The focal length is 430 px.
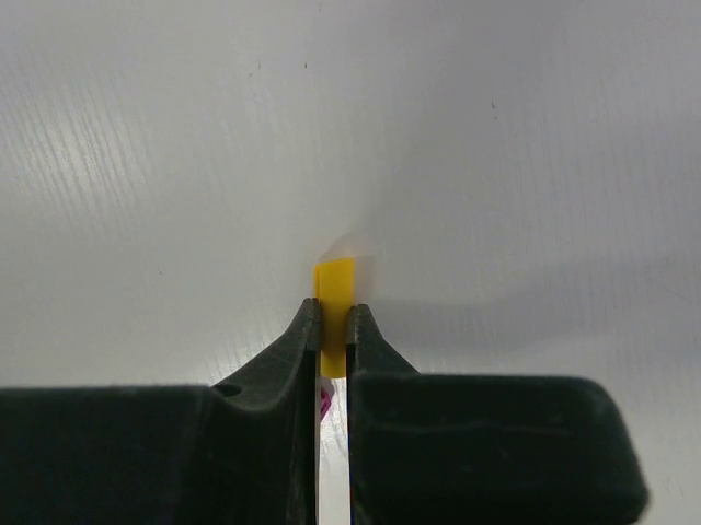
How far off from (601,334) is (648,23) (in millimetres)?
98

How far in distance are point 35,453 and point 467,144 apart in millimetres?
132

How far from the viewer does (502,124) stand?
136mm

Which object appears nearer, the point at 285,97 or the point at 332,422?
the point at 285,97

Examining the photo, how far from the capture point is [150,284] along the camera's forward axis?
15.5 cm

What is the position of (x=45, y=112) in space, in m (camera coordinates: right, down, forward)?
(-0.107, -0.050, 0.145)

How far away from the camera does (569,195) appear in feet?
0.455

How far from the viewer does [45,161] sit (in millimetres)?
149

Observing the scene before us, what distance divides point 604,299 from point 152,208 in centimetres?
15.8

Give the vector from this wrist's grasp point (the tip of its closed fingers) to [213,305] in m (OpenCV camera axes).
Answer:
(-0.049, 0.000, 0.005)

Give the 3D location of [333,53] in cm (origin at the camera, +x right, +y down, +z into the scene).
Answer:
(-0.8, -6.5, 13.5)

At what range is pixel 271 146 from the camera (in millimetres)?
142

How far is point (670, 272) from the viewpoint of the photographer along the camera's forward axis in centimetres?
14.1

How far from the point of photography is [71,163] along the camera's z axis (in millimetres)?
148

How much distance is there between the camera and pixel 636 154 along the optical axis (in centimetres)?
13.5

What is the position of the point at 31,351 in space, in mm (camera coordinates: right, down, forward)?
(-126, 36, 164)

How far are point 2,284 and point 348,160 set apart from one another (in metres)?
0.138

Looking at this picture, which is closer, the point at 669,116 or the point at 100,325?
the point at 669,116

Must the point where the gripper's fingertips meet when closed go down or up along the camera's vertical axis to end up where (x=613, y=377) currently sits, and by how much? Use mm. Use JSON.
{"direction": "down", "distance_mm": 25}

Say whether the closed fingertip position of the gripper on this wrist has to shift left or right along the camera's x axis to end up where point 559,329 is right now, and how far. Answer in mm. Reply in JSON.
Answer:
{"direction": "right", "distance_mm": 72}

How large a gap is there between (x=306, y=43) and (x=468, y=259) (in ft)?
0.287

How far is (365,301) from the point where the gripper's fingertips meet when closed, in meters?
0.006

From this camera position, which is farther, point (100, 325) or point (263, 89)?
point (100, 325)

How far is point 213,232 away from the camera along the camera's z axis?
150 mm

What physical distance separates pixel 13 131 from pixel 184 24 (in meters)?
0.072
